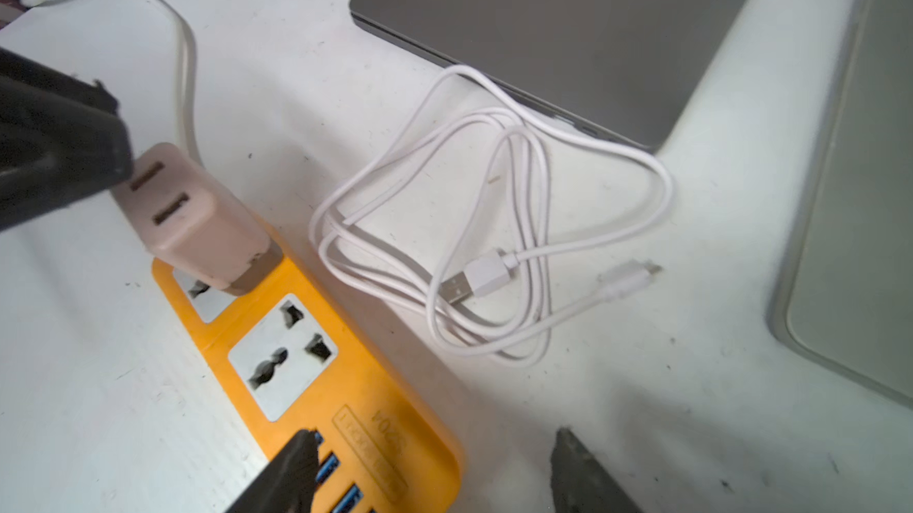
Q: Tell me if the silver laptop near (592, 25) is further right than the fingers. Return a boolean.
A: true
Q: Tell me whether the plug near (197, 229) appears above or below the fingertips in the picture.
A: above
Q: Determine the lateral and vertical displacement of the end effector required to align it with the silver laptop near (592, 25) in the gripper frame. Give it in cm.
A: right: 9.3 cm, up: 10.7 cm
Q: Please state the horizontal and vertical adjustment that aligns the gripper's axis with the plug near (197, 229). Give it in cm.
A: left: 7.6 cm, up: 4.3 cm
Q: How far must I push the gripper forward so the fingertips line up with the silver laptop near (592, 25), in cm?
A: 17.2 cm
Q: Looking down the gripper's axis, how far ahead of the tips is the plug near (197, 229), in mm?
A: 40 mm
